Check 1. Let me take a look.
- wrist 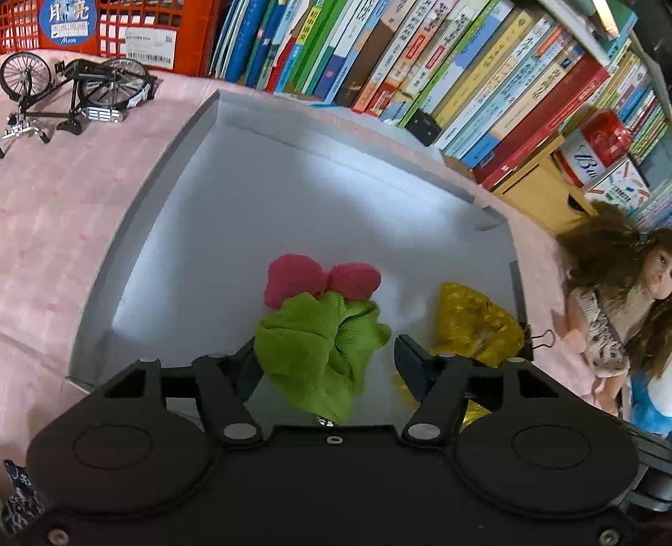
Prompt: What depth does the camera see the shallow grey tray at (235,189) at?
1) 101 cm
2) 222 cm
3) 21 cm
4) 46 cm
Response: 3) 21 cm

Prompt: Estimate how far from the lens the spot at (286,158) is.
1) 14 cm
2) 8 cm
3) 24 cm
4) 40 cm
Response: 3) 24 cm

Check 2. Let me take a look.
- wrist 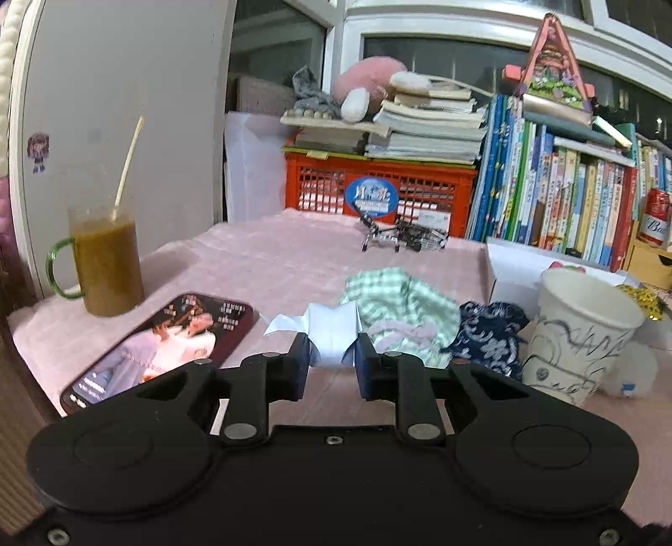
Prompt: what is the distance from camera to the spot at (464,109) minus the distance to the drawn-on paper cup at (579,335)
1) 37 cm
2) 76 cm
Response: 1) 37 cm

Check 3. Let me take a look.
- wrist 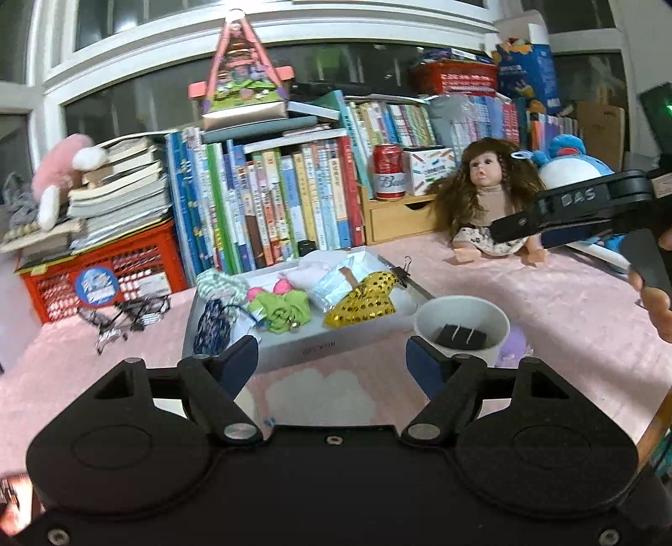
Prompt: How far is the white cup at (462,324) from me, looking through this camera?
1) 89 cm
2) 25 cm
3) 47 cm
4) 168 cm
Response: 2) 25 cm

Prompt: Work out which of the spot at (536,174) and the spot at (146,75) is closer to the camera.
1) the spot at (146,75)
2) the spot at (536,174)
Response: 2) the spot at (536,174)

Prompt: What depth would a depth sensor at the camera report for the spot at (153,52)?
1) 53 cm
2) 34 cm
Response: 1) 53 cm

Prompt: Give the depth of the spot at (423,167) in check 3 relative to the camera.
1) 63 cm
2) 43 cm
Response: 1) 63 cm

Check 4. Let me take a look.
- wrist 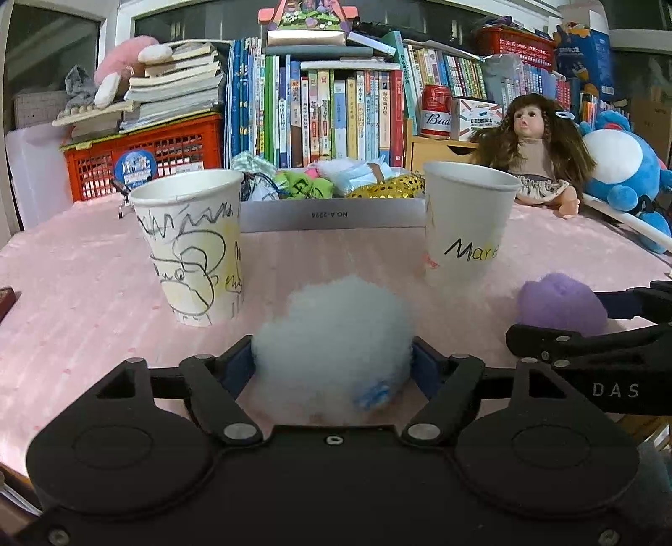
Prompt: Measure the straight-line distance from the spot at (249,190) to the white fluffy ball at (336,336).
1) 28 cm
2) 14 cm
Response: 1) 28 cm

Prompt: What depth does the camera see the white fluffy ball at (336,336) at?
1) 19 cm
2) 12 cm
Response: 2) 12 cm

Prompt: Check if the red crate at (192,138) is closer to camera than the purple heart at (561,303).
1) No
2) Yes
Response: 1) No

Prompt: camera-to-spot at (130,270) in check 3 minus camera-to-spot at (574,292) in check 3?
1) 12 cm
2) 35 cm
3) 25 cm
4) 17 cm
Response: 1) 12 cm

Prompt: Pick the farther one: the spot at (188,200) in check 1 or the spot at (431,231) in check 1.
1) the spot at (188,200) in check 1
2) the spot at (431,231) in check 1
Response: 2) the spot at (431,231) in check 1

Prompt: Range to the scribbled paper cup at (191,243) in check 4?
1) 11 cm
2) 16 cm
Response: 2) 16 cm

